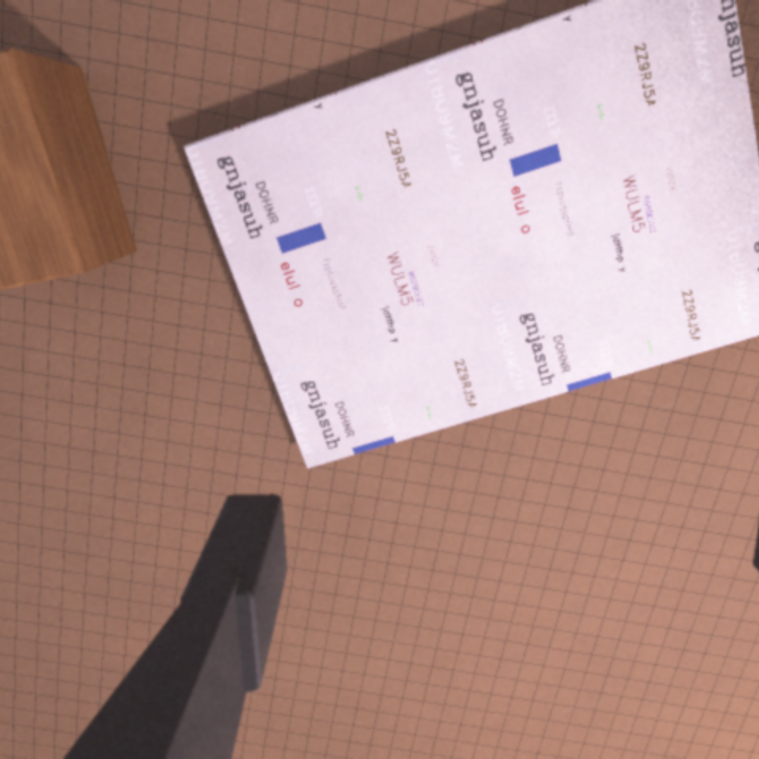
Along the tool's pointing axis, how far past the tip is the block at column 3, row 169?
The block at column 3, row 169: 155 mm.
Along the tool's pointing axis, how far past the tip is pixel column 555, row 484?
Pixel column 555, row 484: 221 mm.
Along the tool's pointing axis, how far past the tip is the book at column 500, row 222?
The book at column 500, row 222: 203 mm.
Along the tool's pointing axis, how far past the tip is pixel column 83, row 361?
Pixel column 83, row 361: 220 mm.
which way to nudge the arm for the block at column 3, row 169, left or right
That's left.
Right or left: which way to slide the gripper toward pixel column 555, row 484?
I'd say right.
